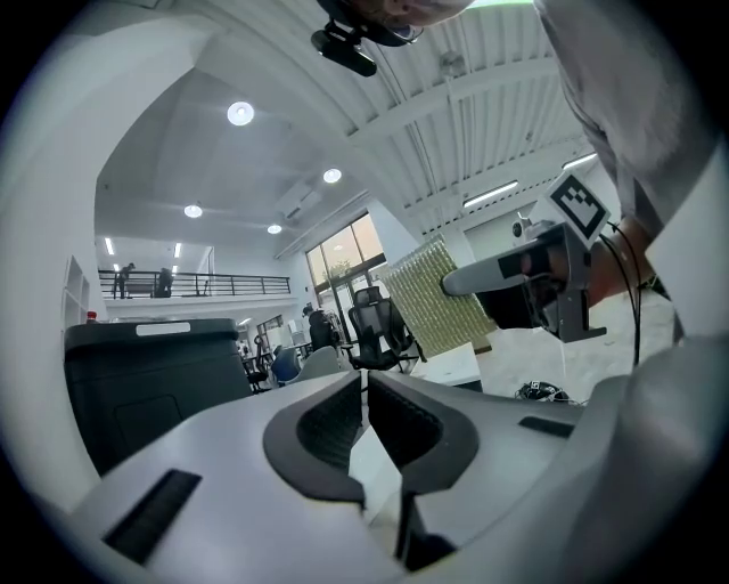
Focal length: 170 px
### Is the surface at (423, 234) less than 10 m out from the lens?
Yes.

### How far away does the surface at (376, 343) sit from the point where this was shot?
1.69 m.

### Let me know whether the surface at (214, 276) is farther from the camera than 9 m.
No.

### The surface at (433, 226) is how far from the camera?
4.46 m.

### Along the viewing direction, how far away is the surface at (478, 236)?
4.44 m.

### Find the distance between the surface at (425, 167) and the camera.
2.07 m.

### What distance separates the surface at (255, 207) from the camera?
4.61 m.

